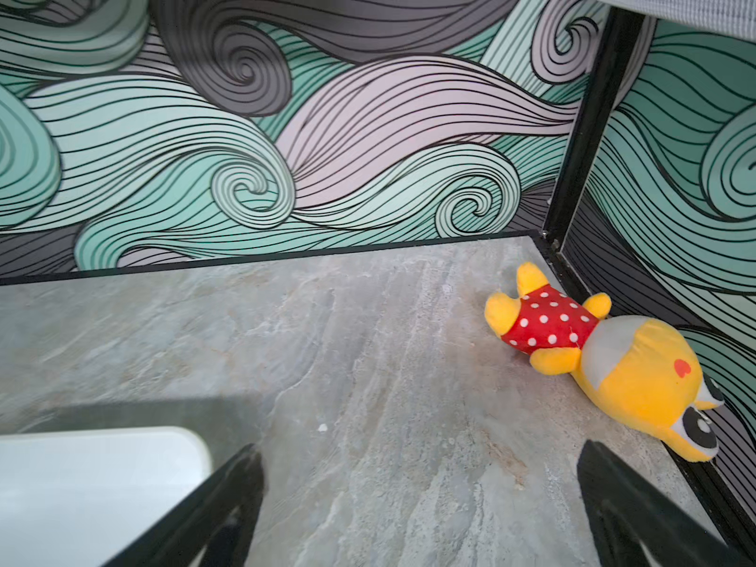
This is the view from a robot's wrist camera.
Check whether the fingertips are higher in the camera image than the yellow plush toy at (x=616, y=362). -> no
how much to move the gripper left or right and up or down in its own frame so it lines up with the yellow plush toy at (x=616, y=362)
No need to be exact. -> 0.17 metres to the right, then 0.10 metres down
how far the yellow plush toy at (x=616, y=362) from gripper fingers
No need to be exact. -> roughly 0.25 metres
